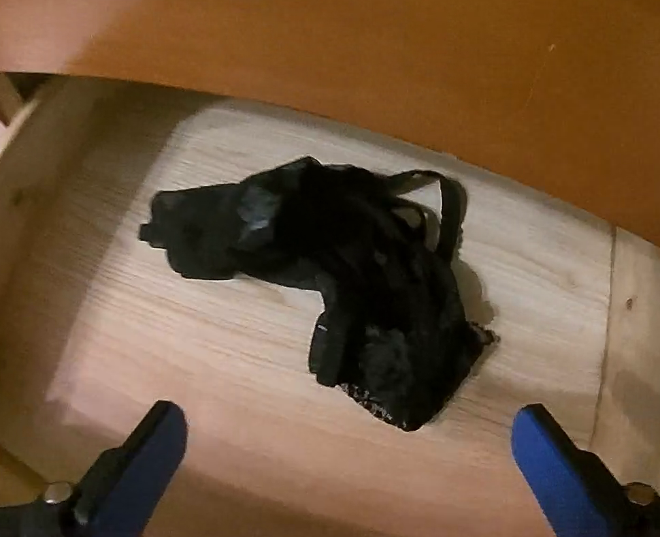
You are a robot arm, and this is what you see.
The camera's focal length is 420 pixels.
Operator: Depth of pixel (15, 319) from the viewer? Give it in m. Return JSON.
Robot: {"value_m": 0.190}
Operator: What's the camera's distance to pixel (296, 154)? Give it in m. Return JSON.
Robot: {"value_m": 0.238}
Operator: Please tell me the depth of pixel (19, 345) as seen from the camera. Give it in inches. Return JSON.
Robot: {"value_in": 7.3}
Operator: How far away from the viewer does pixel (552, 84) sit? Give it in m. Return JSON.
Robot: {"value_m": 0.082}
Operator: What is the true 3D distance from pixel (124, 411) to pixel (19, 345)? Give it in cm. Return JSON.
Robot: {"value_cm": 8.0}
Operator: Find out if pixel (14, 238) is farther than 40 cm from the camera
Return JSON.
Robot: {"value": false}
